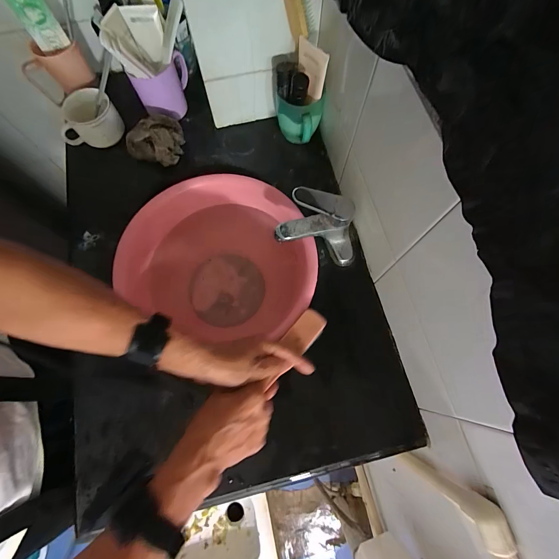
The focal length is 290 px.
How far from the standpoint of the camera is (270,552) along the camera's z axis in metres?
1.036

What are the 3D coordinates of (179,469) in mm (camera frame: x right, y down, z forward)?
(-99, 189, 285)

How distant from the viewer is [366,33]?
258mm

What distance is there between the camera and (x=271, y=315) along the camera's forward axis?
0.660 m

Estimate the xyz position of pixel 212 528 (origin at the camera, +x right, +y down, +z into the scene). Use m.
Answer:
(-0.260, 0.973, 1.124)

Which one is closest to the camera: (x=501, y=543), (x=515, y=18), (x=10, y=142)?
(x=515, y=18)

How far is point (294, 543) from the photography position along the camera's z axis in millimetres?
999

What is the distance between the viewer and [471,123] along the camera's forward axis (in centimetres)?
18.4

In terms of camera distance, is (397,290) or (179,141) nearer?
(397,290)

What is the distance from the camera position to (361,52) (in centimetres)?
42.3

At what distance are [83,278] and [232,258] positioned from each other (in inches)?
12.19

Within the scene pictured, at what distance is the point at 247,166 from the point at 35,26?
1.322 ft

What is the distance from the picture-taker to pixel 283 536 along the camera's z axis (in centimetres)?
101.1

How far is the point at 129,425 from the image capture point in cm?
43.2

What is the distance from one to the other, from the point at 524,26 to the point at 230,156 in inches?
19.25

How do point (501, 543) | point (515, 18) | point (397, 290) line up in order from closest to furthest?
point (515, 18)
point (501, 543)
point (397, 290)

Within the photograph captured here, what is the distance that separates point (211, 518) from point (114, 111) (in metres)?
1.390

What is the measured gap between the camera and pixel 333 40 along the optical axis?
1.462 feet

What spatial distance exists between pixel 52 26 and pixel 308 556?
61.14 inches

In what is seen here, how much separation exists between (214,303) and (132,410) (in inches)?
9.03

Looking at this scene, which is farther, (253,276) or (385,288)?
(253,276)

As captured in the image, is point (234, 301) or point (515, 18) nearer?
point (515, 18)

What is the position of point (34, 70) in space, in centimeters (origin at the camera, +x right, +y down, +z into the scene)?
(-44.7, -38.2, 52.5)
